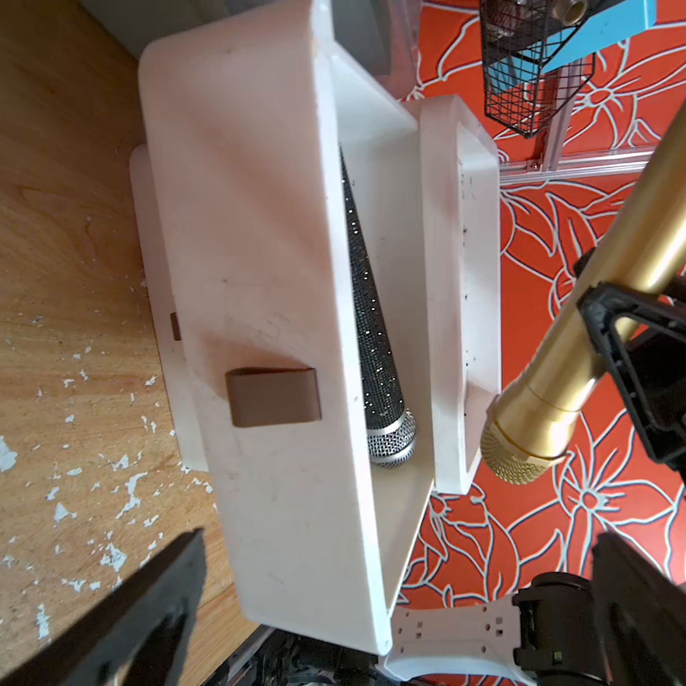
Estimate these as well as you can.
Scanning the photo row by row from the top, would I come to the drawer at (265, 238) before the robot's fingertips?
yes
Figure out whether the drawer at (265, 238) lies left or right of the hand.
left
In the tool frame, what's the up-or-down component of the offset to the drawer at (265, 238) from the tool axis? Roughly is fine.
up 53 mm
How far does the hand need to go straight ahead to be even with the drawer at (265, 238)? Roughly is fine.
79 mm
